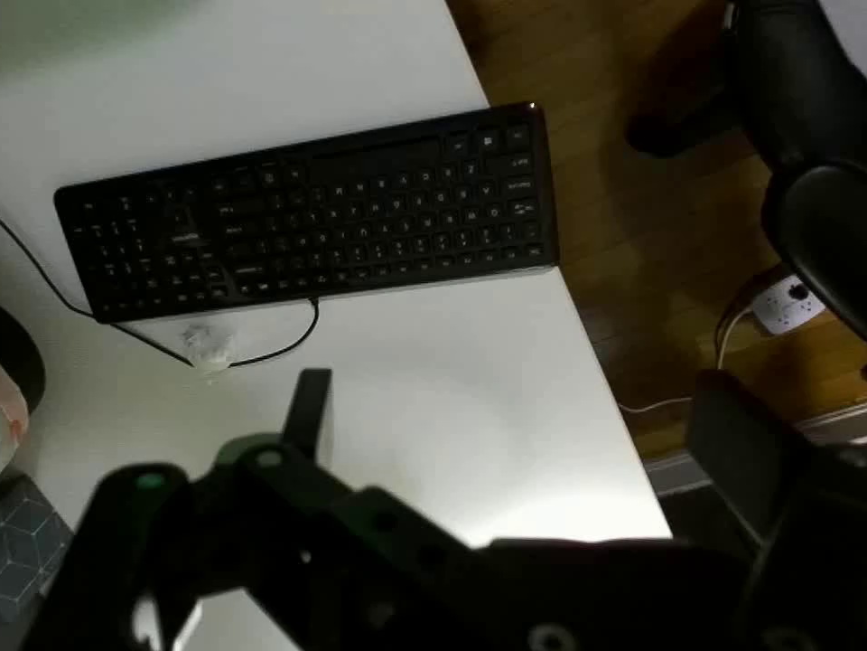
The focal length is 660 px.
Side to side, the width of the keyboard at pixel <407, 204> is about 13 centimeters.
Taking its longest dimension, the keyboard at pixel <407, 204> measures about 45 centimeters.
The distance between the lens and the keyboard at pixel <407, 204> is 56 centimeters.
